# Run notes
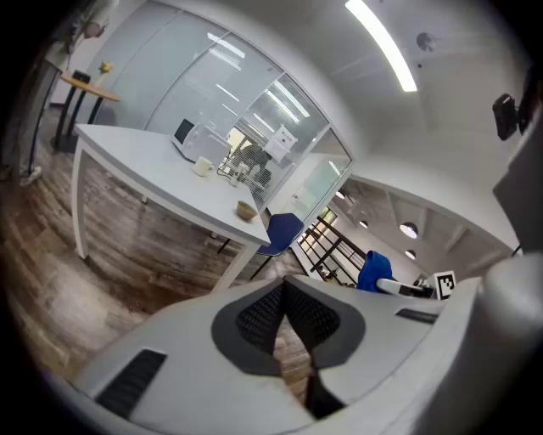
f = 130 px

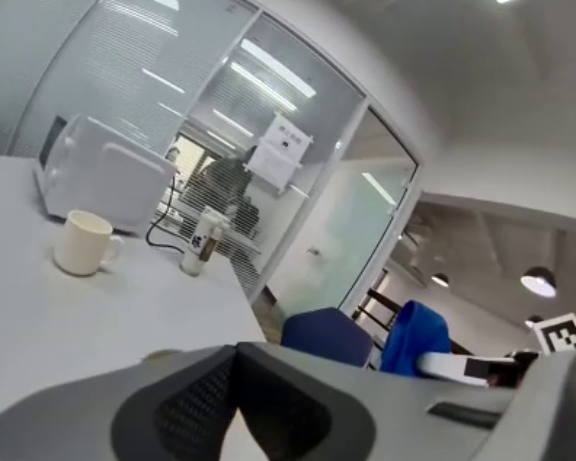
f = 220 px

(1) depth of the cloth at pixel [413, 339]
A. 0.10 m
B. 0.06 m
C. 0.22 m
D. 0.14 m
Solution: C.
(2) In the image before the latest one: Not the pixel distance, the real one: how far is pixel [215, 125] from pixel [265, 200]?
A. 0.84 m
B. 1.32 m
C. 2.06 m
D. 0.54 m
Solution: B.
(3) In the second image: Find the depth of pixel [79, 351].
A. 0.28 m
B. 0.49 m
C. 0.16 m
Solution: C.
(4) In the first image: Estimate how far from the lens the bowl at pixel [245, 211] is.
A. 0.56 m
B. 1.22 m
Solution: A.
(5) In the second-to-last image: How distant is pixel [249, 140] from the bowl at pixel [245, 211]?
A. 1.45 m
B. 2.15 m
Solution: A.
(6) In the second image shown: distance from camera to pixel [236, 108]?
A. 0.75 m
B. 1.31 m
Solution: B.
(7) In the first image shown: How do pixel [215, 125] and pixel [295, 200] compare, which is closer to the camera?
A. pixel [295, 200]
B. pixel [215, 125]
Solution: B.
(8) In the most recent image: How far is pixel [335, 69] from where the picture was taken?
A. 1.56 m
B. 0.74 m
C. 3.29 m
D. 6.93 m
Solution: A.
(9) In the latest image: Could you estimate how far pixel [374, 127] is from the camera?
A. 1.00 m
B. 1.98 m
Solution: B.
